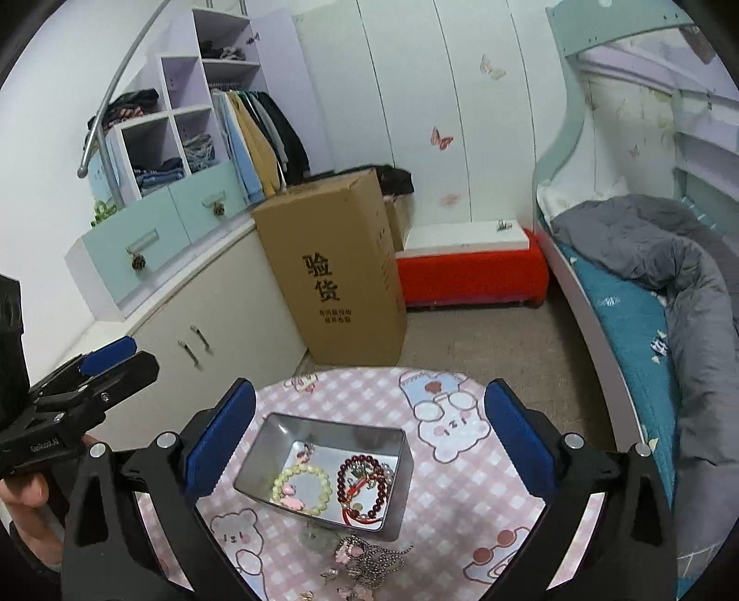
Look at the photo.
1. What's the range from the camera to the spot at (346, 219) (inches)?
~37.0 in
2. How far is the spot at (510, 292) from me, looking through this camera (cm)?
~132.5 cm
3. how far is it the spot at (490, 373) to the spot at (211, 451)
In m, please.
~1.243 m
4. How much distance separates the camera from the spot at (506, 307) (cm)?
~143.3 cm
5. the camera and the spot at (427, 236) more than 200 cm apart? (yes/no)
no
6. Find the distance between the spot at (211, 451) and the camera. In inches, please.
~2.7 in
